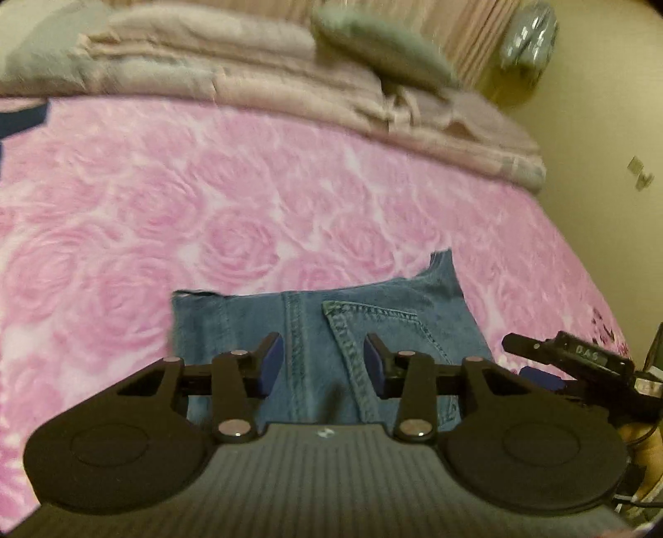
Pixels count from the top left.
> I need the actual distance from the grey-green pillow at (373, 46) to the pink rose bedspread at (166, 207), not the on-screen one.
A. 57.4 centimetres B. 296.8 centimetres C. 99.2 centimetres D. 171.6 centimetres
A. 57.4 centimetres
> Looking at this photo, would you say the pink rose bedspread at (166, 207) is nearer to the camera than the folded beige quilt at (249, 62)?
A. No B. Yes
B. Yes
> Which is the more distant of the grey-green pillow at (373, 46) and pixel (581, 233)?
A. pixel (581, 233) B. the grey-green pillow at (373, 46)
A. pixel (581, 233)
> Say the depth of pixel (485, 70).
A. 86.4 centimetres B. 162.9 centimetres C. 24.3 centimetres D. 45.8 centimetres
B. 162.9 centimetres
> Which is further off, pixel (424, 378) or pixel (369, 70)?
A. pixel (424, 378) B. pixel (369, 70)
B. pixel (369, 70)
